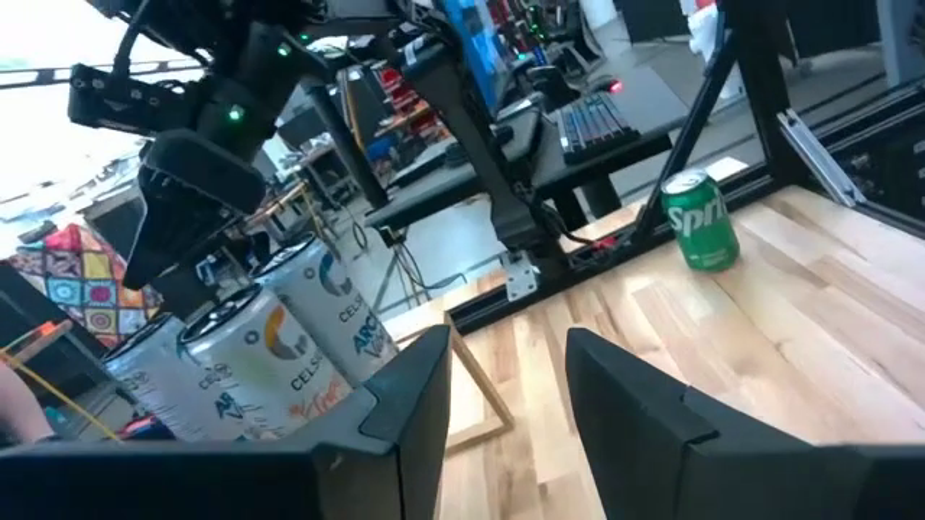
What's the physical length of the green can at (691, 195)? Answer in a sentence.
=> My estimate is 133 mm.
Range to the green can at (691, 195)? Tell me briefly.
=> About 550 mm.
